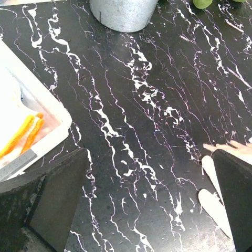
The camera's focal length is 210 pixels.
Give me the side offset to the yellow-orange glove @ column 19, row 139, measured from the fingertips.
1) left: 206 mm 2) right: 206 mm
1
distance left right from fingers to the white storage basket @ column 53, row 107?
1) right: 139 mm 2) left: 139 mm
2
What's the along-axis gap between the gripper tips and the yellow-orange glove @ column 19, row 139?
1) 332 mm 2) 189 mm 3) 583 mm 4) 107 mm
4
How far in the gripper's pointing direction does the white storage basket @ column 53, row 107 lie beyond the fingertips?
1) 190 mm 2) 54 mm 3) 82 mm 4) 125 mm
4
